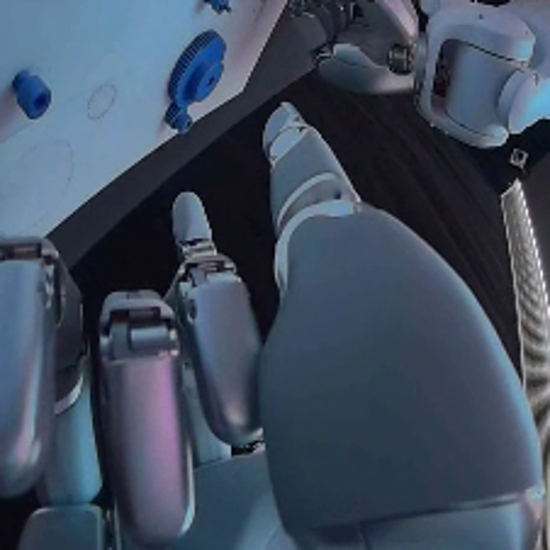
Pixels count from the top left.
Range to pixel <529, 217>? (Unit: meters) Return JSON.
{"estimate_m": 2.24}
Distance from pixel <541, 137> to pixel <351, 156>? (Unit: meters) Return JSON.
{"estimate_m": 2.46}
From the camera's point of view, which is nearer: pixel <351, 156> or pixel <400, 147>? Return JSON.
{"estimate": "pixel <351, 156>"}
